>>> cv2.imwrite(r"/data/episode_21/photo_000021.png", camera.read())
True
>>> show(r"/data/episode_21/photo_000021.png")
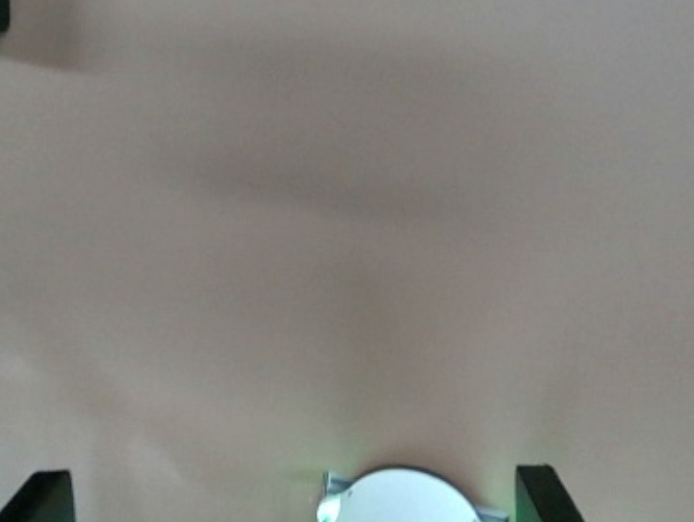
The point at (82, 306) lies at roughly 78 cm from the camera.
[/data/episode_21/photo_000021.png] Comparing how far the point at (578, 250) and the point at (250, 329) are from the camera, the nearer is the point at (578, 250).
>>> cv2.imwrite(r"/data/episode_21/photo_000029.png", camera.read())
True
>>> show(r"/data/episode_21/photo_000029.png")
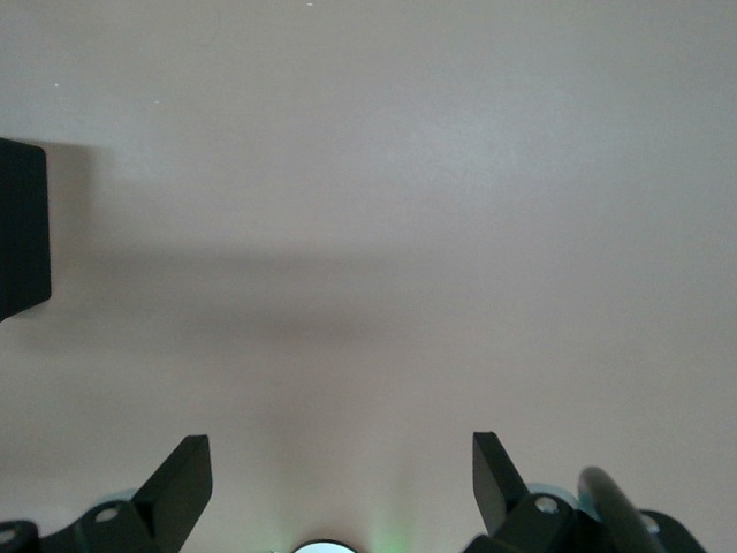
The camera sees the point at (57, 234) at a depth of 64 cm.
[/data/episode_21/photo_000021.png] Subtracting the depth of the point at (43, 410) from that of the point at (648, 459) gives -16 cm.
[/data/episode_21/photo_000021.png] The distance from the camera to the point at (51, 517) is 14 cm.
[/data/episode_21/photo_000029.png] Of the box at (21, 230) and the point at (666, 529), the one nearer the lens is the point at (666, 529).
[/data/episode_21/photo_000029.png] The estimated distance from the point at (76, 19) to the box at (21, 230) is 29 cm.
